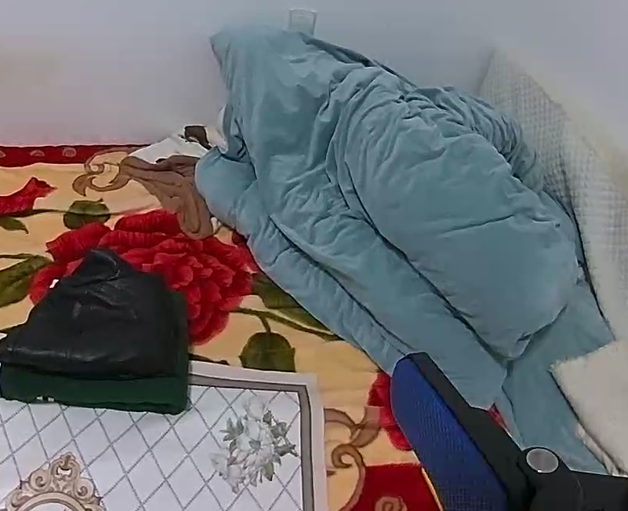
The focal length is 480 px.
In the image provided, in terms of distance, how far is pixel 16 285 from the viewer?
106.9 cm

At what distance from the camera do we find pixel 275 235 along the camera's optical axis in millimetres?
1202

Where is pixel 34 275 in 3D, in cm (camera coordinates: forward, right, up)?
(110.7, -72.0, -6.2)

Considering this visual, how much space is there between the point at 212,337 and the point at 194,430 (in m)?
0.259

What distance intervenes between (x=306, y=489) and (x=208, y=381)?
335 mm

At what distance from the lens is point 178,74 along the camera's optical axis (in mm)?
1303

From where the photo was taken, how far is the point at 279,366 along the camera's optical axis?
1150 mm

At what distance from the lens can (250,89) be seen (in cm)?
127.1

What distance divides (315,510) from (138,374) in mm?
476

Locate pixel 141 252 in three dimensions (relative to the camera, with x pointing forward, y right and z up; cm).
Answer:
(126.4, -47.1, 0.6)

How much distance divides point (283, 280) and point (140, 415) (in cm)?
45.8

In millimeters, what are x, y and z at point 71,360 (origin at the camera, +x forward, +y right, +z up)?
(890, -488, -228)

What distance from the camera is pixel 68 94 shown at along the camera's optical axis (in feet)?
4.034

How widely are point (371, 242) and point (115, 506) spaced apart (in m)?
0.781

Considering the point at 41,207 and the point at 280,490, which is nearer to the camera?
the point at 280,490

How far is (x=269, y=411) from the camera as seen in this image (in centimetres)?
105.1

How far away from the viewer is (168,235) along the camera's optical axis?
4.375 ft

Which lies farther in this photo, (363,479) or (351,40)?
(351,40)

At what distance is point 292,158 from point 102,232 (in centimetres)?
57.9

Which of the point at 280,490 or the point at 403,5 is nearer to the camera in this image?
the point at 280,490

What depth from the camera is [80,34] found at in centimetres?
112.0
